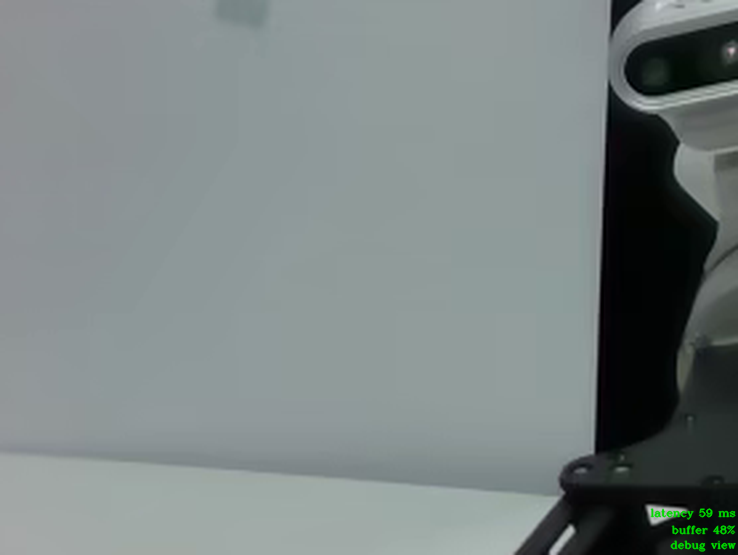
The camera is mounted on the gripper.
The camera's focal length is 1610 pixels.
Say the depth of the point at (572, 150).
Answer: Around 91.0 cm
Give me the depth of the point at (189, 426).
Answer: Around 96.9 cm
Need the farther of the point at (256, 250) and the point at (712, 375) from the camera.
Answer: The point at (256, 250)
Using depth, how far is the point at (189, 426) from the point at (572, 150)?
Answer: Around 27.9 cm
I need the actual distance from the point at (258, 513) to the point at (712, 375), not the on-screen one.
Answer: Around 42.5 cm
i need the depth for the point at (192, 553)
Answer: Around 79.8 cm
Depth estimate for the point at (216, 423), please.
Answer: Around 96.6 cm
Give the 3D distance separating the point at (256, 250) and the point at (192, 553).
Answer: Around 21.6 cm
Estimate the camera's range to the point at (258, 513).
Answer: Around 86.6 cm
